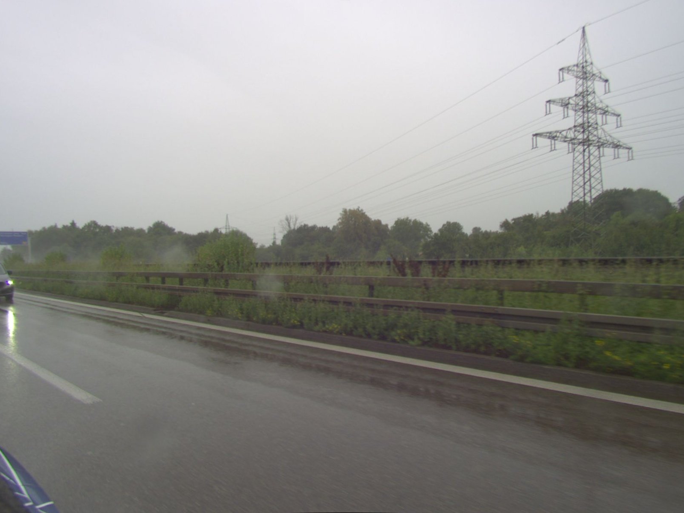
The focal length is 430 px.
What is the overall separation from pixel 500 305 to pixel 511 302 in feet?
0.73

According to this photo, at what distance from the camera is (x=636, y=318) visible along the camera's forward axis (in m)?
5.37

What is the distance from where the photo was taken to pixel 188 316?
11922mm

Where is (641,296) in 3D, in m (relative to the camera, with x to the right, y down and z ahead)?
(3.91, 0.51, 5.51)

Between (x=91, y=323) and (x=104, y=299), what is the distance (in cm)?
258

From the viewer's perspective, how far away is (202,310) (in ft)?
39.0

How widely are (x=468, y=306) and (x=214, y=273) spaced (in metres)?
10.1

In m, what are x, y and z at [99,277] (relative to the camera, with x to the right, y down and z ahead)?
(-10.18, 0.85, 18.07)

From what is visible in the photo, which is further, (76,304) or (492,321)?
(76,304)

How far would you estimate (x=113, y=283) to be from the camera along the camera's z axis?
16979mm

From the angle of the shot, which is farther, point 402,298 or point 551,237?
point 551,237

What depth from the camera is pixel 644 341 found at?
5280 millimetres

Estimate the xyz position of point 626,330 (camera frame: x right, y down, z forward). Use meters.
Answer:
(3.65, 0.92, 5.41)

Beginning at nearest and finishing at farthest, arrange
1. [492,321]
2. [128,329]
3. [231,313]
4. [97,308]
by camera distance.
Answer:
1. [492,321]
2. [231,313]
3. [97,308]
4. [128,329]

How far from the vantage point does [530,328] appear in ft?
20.8

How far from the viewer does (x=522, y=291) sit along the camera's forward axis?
23.2 feet

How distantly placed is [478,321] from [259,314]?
541 cm

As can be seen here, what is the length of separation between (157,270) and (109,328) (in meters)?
3.06

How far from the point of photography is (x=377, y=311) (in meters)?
8.11

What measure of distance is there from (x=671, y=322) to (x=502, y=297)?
2.22 metres

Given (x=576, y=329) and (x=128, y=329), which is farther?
(x=128, y=329)

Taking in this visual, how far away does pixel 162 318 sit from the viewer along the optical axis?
13.7 m

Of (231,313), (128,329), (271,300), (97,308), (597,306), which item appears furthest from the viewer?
(128,329)
